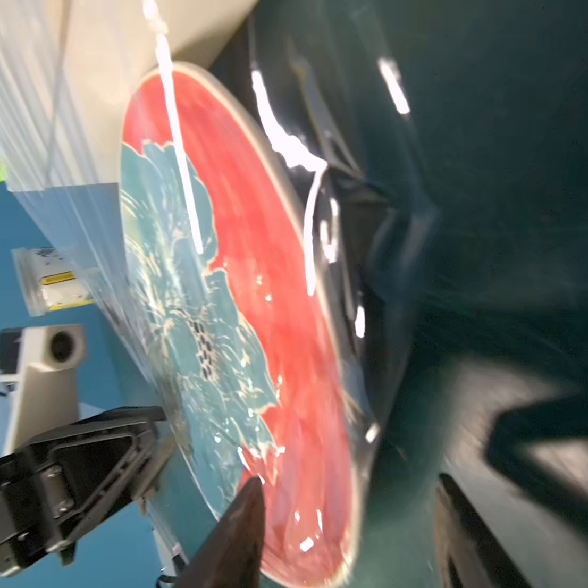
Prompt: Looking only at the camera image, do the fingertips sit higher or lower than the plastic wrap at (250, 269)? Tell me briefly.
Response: In the camera image, the fingertips appear lower than the plastic wrap at (250, 269).

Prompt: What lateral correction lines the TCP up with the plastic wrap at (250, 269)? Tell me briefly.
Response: For the plastic wrap: 3.3 cm to the left.

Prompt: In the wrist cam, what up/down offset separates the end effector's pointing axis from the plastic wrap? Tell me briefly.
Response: Should be 4.1 cm up.

